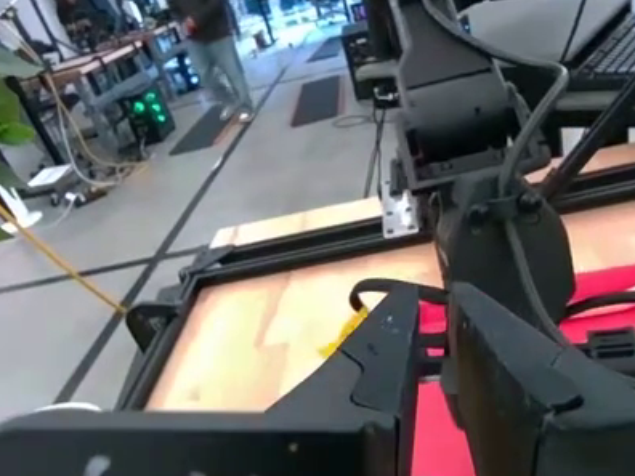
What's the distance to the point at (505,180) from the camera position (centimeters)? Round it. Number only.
24

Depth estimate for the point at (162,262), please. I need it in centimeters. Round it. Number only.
286

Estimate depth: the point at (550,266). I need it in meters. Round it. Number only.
0.24

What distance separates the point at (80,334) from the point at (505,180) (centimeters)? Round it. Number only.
254

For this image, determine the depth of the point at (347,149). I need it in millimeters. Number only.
3523

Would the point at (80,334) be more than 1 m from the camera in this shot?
yes

